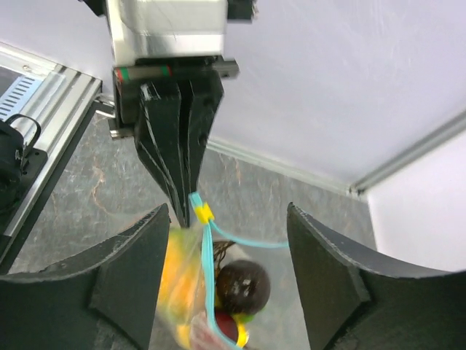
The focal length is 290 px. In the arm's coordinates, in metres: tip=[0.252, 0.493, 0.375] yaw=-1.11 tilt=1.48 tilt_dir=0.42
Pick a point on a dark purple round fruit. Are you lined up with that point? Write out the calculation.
Dark purple round fruit: at (243, 281)
Going straight down, the gripper lands at: (127, 315)
Error right in the picture ≈ 0.116 m
Error up in the picture ≈ 0.027 m
Picture right, in the arm's axes = (cos(yaw), sin(yaw)) = (cos(-1.11), sin(-1.11)) = (0.445, -0.896)
Picture up, in the arm's axes = (-sin(yaw), cos(yaw)) = (0.896, 0.445)
Move = error right × picture right + error up × picture up = 0.116 × (0.445, -0.896) + 0.027 × (0.896, 0.445) = (0.076, -0.092) m
Target = tip + move = (0.252, 0.493) + (0.076, -0.092) = (0.328, 0.401) m
Length of the move = √(0.076² + (-0.092)²) = 0.119 m
Lined up (within 0.02 m)? 0.119 ≥ 0.02, so no
